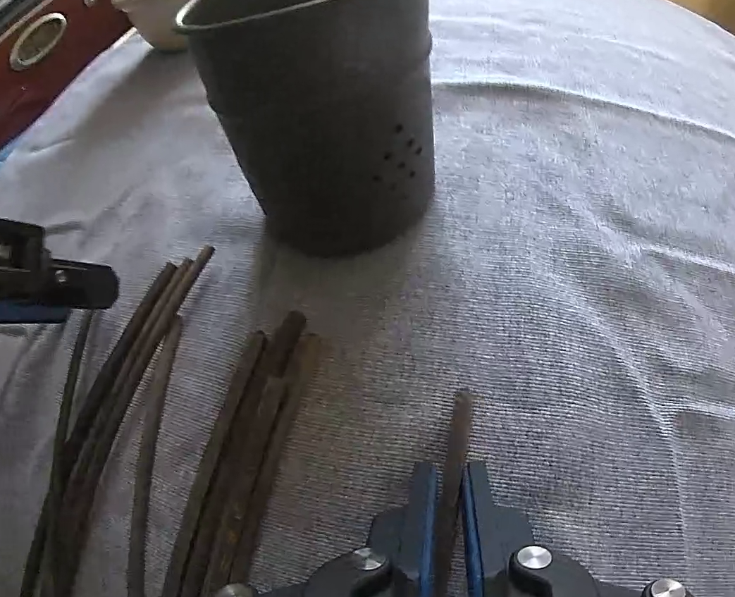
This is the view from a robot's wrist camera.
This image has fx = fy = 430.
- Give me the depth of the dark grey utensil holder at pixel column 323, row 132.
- 4.7 inches.
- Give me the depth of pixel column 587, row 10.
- 11.4 inches.
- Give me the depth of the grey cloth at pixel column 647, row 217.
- 6.3 inches.
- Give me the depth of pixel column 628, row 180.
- 6.8 inches.
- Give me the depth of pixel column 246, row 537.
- 4.8 inches.
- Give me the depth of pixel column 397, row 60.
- 4.3 inches.
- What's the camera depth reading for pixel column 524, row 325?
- 5.6 inches.
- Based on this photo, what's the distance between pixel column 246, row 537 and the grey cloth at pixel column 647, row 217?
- 8.0 inches.
